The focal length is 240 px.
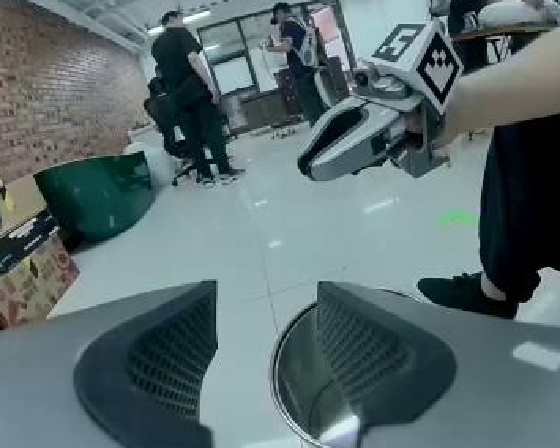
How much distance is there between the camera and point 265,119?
159.04 inches

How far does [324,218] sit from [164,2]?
413.8 centimetres

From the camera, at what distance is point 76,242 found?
166.2 centimetres

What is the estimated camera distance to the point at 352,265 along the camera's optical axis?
2.816 ft

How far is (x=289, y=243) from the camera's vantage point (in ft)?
3.538

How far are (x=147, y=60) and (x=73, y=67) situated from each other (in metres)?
2.284

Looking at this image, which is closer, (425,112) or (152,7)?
(425,112)

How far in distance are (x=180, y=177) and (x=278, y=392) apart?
2.827 metres

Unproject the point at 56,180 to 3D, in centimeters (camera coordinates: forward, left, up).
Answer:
(118.4, 147.0, 21.2)

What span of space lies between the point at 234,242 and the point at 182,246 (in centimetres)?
32.5

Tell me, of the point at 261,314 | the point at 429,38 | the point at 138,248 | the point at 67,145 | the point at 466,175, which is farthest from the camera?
the point at 67,145

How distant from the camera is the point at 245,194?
172.5 cm

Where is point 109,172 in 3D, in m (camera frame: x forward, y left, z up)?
(1.466, 1.239, 0.327)

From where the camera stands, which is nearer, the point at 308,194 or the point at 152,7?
the point at 308,194

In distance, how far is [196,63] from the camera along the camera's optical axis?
1505 mm

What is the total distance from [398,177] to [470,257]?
73.1 centimetres

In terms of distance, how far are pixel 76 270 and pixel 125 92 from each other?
10.215 feet

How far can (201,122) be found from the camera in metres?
1.857

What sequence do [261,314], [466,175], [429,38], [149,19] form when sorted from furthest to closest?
[149,19] > [466,175] > [261,314] > [429,38]

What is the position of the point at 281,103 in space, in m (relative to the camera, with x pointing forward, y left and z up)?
(3.874, -0.047, 2.139)

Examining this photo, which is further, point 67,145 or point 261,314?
point 67,145

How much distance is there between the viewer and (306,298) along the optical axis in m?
0.791

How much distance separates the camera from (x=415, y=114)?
19.0 centimetres
